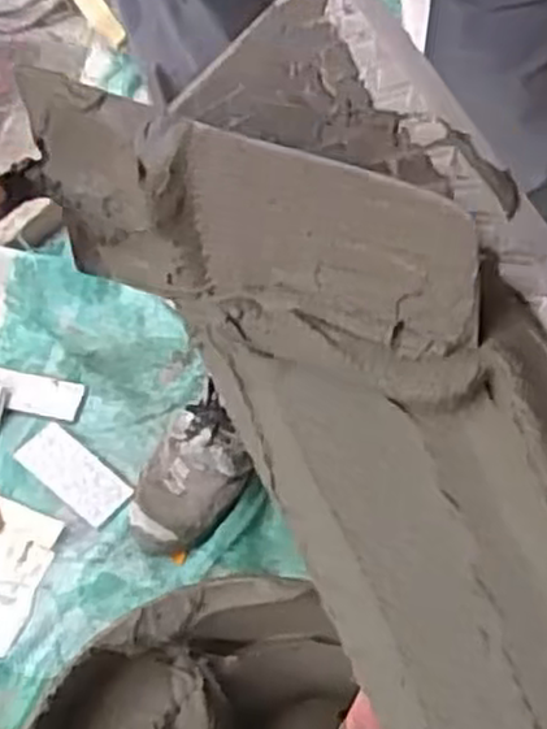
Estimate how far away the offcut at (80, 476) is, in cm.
107.7
